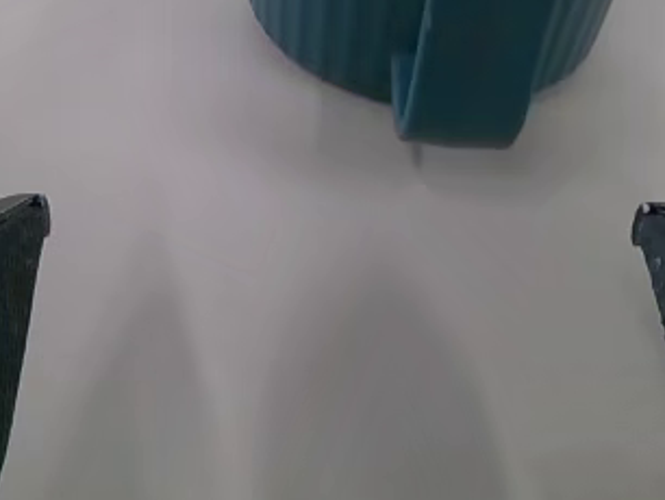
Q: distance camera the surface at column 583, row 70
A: ~18.6 cm
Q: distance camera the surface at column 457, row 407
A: ~13.2 cm
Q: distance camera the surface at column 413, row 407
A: ~13.2 cm
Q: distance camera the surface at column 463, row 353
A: ~13.8 cm
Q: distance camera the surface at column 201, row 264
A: ~14.3 cm
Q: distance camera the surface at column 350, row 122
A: ~17.1 cm
